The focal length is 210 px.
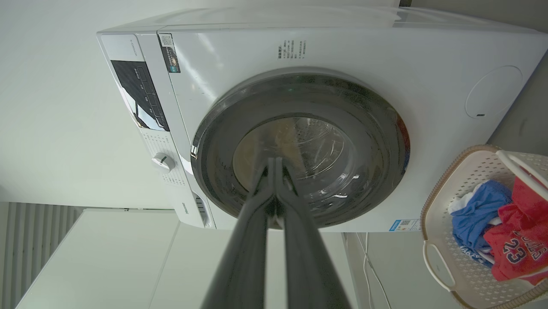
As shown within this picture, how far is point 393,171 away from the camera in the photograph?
474 millimetres

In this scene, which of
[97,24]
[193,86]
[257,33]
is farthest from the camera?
[97,24]

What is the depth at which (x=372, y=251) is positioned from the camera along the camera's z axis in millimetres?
1172

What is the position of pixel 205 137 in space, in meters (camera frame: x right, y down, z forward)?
(-0.132, -0.030, 0.427)

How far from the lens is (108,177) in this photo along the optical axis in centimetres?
145.8

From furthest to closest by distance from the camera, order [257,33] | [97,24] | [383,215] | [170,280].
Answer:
1. [170,280]
2. [97,24]
3. [383,215]
4. [257,33]

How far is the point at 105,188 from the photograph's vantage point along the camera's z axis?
1.530 meters

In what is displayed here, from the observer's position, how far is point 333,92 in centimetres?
35.9

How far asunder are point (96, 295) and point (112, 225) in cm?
51.9

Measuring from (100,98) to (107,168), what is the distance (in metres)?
0.544

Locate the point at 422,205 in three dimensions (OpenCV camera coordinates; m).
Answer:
(0.450, 0.156, 0.620)

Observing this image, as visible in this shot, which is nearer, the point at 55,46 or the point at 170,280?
the point at 55,46

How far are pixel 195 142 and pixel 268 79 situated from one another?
0.662ft

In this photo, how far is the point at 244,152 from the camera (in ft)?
1.666

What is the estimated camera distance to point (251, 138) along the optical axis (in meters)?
0.482

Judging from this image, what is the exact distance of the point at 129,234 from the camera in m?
1.476

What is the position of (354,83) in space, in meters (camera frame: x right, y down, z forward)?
(0.136, -0.114, 0.346)

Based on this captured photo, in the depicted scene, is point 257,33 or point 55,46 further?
point 55,46

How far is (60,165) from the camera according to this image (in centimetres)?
139.5

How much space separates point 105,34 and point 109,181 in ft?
4.761

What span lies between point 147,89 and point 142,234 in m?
1.426

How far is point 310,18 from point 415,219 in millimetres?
656

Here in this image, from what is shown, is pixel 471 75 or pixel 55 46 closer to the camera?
pixel 471 75
